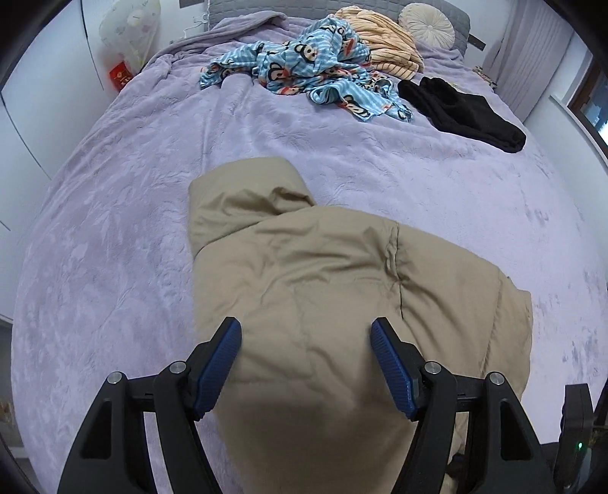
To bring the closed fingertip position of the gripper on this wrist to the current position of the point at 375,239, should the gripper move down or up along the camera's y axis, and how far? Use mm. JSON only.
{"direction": "up", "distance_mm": 48}

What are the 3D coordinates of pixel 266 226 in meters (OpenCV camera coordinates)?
(-0.028, -0.023, 0.161)

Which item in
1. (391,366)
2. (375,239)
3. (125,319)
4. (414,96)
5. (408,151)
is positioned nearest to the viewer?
(391,366)

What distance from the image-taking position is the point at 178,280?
0.218 m

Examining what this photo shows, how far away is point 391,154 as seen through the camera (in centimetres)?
34.1

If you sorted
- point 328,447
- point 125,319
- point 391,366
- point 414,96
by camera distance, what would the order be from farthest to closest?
point 414,96
point 125,319
point 328,447
point 391,366

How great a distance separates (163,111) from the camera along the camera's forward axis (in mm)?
363

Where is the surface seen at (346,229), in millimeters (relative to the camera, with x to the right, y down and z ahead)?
(27, -20, 153)

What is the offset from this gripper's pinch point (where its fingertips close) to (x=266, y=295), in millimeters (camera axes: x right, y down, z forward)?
(-23, -12, 9)

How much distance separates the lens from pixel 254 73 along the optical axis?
42.6 centimetres

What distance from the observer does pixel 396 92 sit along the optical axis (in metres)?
0.508

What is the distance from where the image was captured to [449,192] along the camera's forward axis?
33.0 cm

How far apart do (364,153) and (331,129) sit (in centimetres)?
6.7

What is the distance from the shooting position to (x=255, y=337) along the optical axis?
121 millimetres

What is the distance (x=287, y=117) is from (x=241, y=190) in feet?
0.874

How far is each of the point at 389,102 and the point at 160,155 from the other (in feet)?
1.489

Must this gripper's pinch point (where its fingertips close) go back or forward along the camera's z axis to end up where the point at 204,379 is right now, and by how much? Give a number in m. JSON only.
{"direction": "back", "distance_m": 0.063}

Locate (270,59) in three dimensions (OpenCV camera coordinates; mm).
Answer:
(-75, -418, 354)

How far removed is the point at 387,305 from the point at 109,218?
1.160 feet

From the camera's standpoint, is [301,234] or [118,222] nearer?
[301,234]

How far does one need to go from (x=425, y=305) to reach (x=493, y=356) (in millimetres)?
64

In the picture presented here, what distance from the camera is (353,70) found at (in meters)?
0.454

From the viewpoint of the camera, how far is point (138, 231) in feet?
0.772

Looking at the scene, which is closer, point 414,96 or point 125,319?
point 125,319

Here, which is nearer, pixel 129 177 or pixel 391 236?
pixel 391 236

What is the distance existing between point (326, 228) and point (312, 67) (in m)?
0.440

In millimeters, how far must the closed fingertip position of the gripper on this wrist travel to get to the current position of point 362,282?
43
